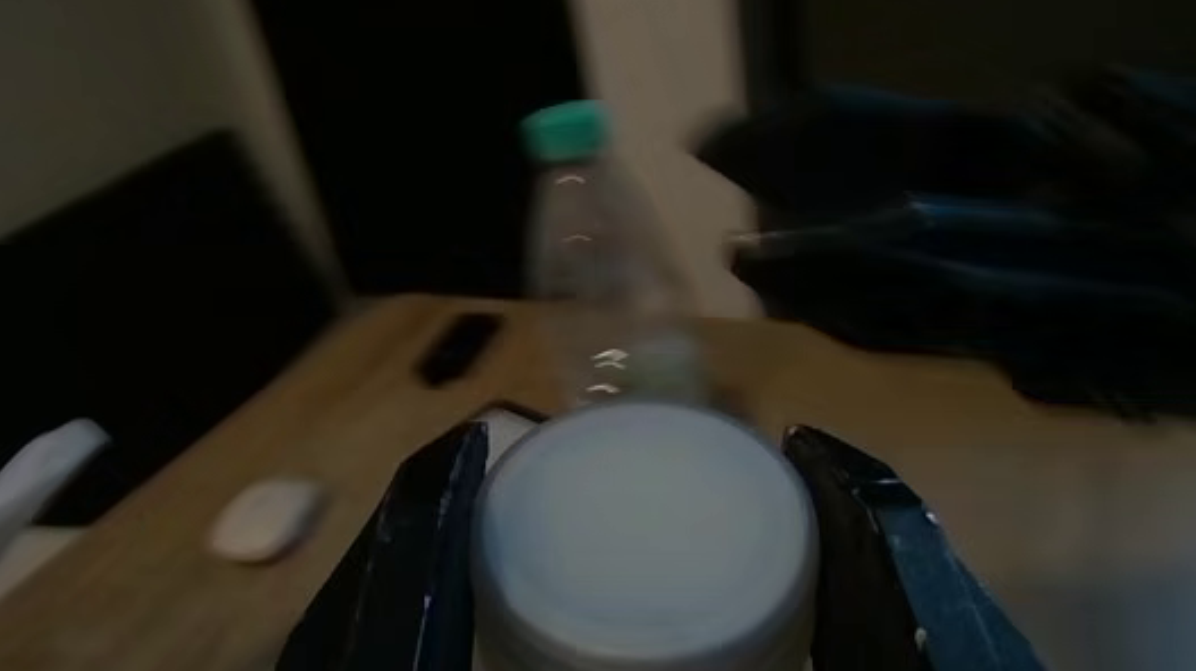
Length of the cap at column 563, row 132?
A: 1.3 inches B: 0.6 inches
A
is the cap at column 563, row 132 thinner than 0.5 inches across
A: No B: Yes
A
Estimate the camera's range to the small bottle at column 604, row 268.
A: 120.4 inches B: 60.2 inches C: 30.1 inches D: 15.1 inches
D
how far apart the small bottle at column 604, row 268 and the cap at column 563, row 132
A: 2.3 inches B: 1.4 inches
A
